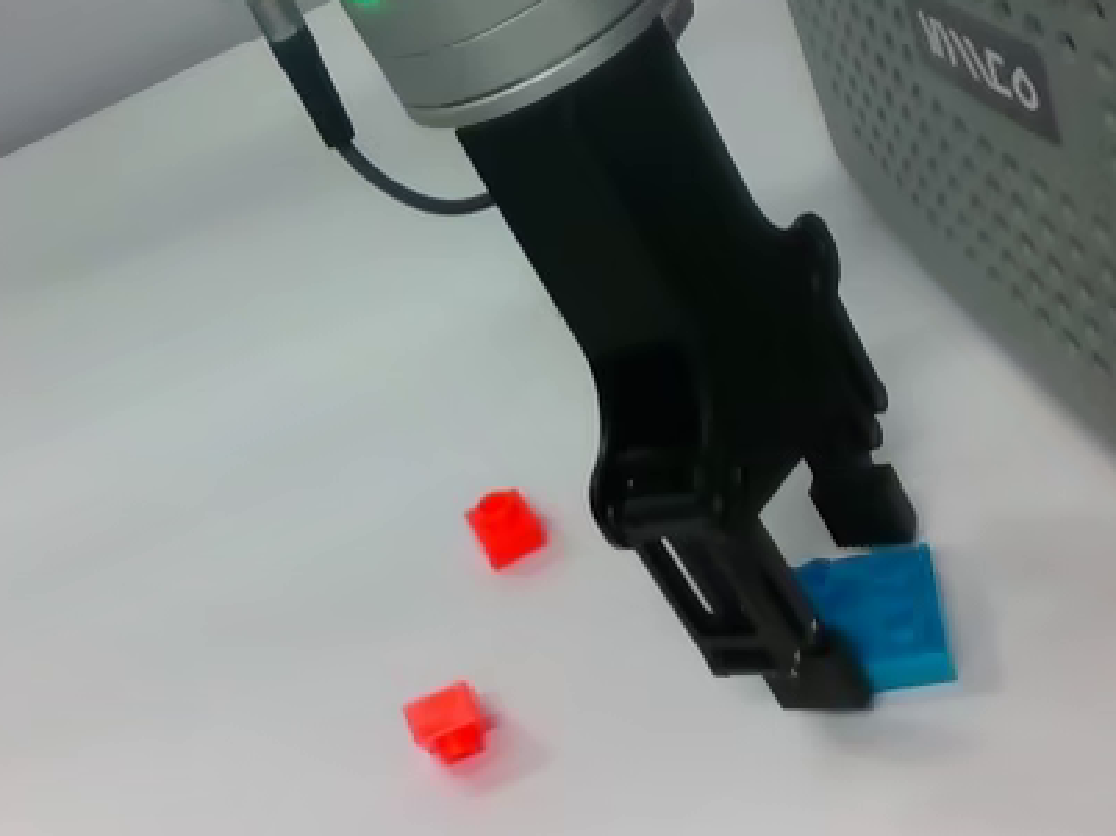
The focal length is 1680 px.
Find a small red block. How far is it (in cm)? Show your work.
Position in the image: (506, 526)
Edge pixels: (492, 496), (522, 555)
Span in pixels = sqrt((522 - 492)**2 + (555 - 496)**2) = 66 px
Physical span ~ 1.7 cm
Distance from the camera = focal length * physical span / span in pixels = 1680 * 1.7 / 66 = 43.3 cm
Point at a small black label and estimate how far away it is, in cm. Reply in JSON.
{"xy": [992, 68], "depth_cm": 34.2}
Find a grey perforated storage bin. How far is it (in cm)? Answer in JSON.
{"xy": [1036, 34], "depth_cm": 31.4}
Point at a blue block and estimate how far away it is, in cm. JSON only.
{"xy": [875, 598], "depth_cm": 37.4}
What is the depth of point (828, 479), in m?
0.380
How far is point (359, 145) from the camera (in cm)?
67.5
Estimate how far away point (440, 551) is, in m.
0.459
